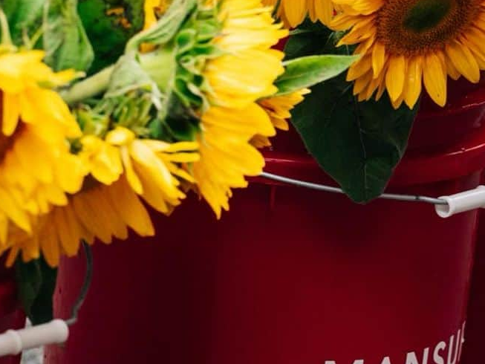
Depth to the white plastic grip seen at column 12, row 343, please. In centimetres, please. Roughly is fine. About 148 cm from the camera.
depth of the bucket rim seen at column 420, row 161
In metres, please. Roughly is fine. I'd say 1.71 m.
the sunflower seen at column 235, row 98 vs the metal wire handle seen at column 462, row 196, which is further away The farther one is the metal wire handle.
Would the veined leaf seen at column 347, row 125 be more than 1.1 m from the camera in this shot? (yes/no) yes
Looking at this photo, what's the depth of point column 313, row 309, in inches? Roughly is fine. Approximately 69 in.
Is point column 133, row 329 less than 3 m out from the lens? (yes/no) yes
